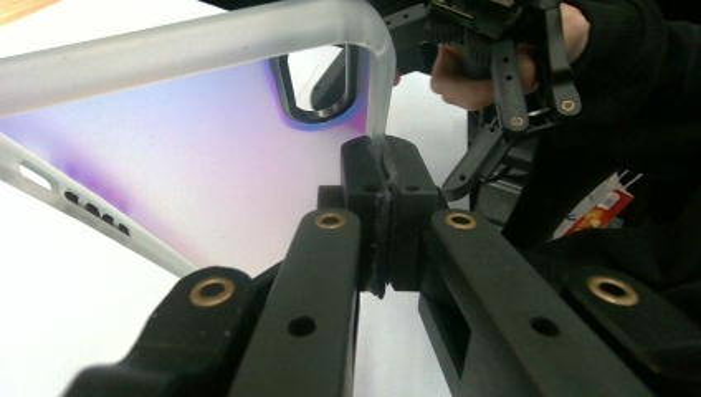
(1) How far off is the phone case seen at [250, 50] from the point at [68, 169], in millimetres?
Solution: The distance is about 80 millimetres.
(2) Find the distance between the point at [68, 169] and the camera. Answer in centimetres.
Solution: Roughly 11.3 centimetres.
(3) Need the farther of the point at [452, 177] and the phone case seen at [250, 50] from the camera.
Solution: The point at [452, 177] lies farther out.
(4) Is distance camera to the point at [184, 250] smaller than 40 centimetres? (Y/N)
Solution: Y
